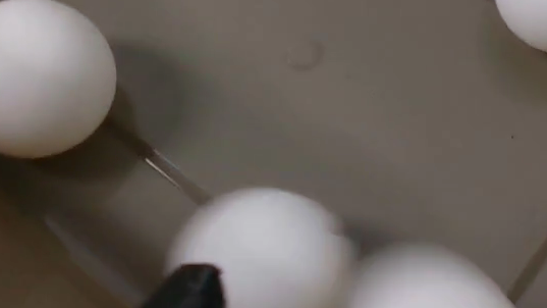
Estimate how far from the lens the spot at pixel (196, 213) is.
I'd estimate 0.240 metres.
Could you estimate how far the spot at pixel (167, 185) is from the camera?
0.243 metres, roughly.
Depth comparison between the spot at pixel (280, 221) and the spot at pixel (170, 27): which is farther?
The spot at pixel (170, 27) is deeper.
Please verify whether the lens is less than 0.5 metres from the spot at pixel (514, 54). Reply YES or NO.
YES
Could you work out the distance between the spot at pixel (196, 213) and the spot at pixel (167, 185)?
Around 0.011 metres, point to point.
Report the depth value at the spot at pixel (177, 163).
It's about 0.245 metres away.
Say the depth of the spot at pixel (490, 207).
It's roughly 0.243 metres from the lens.
